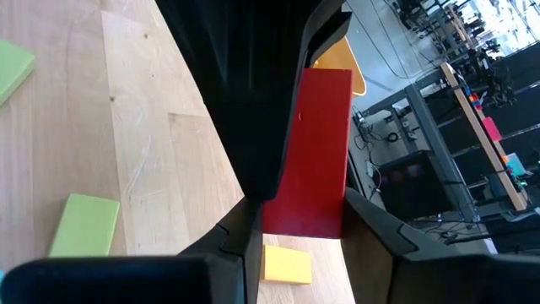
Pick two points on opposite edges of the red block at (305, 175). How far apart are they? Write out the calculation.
True span ≈ 6.1 cm
Endpoints: (300, 236), (314, 69)
Apparent span = √((314 - 300)² + (236 - 69)²) = 168 px
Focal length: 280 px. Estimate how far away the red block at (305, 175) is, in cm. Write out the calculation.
Depth = focal length × true span / apparent span = 280 × 6.1 / 168 = 10.2 cm
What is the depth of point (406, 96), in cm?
264.1
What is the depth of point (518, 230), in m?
2.506
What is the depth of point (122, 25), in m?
0.251
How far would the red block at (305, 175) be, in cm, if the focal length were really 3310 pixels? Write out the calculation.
Depth = focal length × true span / apparent span = 3310 × 6.1 / 168 = 120.2 cm
